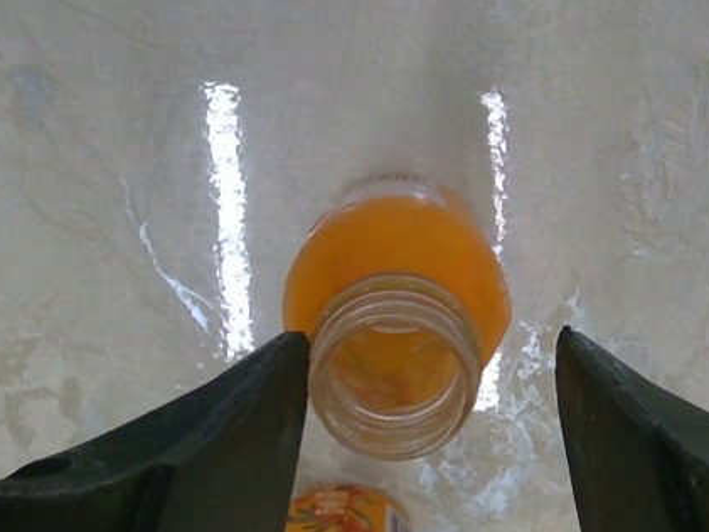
From this vantage point, how far off is pixel (256, 207), in inches? Answer in a sentence.
Answer: The range from the camera to pixel (256, 207) is 9.9 inches.
Checking: how far is pixel (689, 71) from pixel (256, 207), in inches? Answer in a sentence.
Answer: Between pixel (689, 71) and pixel (256, 207), the distance is 6.5 inches.
How far is pixel (179, 71) from where the picture was taken, in inches? Answer in a sentence.
Answer: From the lens, pixel (179, 71) is about 9.5 inches away.
How far is pixel (595, 329) from me, looking through this camera, in inches? Answer in a sentence.
Answer: The scene depth at pixel (595, 329) is 10.0 inches.
